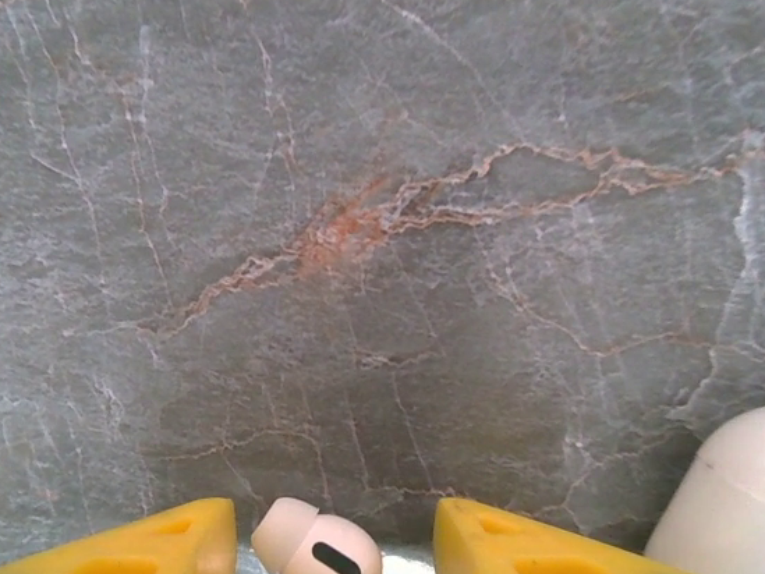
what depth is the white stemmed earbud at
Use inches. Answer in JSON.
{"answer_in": 3.3}
